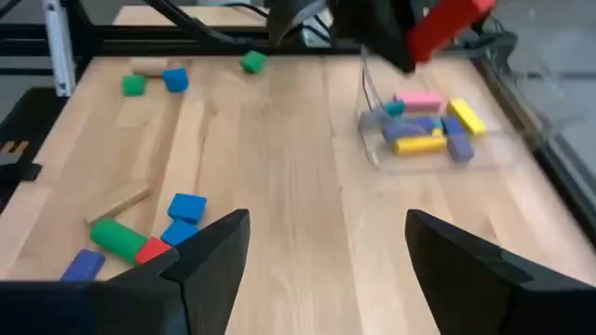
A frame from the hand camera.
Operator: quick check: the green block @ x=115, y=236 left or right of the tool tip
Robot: left
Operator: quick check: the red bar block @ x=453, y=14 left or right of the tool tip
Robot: right
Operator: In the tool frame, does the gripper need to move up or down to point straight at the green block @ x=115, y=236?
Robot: down
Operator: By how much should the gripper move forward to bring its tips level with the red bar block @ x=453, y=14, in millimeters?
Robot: 131 millimeters
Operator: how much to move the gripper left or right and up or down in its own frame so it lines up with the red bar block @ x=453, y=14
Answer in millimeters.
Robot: 93 millimeters right, 82 millimeters up
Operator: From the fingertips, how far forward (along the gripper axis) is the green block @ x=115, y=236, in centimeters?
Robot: 18.0 centimeters
